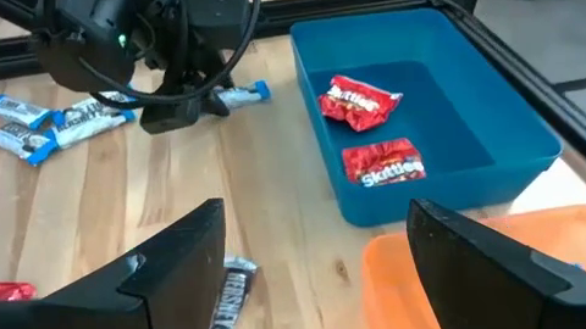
(1) Counting everything to the gripper's left as seen by the camera, is the red pack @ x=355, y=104 one of the things counted?
Solution: no
(2) From the camera's perspective, should a hand pushing the red pack sideways toward the gripper start on its right or left side?
Solution: right
